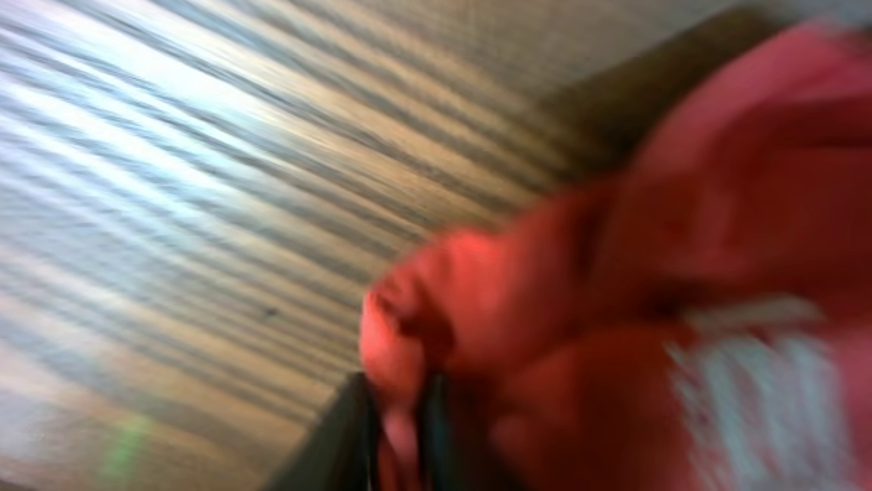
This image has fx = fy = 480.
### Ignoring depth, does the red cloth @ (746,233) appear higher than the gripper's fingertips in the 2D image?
Yes.

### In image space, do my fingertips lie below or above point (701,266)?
In the picture, the fingertips are below point (701,266).

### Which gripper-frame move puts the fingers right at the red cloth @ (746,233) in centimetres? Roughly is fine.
7 cm right, 3 cm up and 1 cm forward from the fingertips.

